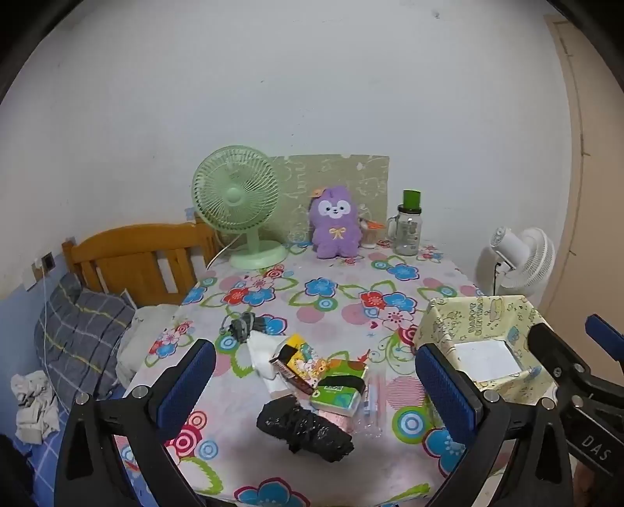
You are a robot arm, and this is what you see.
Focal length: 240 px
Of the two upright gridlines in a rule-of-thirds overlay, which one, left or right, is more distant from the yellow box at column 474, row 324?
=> left
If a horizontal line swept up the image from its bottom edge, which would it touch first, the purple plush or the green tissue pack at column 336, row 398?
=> the green tissue pack
